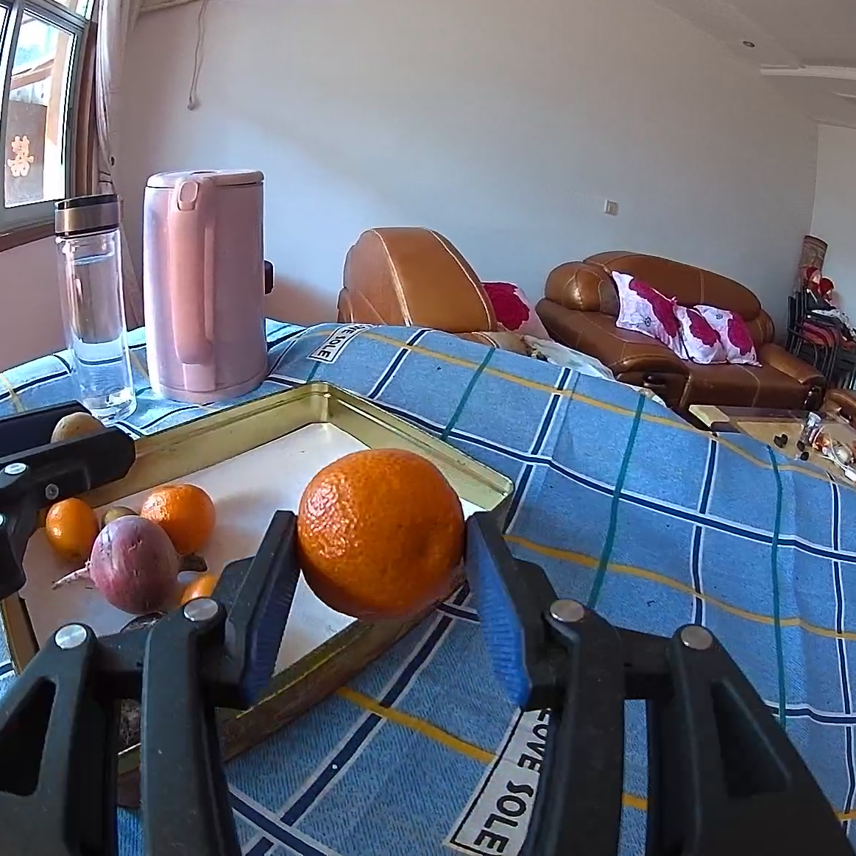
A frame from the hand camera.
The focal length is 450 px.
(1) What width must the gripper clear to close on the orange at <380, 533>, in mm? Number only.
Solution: 42
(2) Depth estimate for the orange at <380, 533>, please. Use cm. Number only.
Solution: 10.3
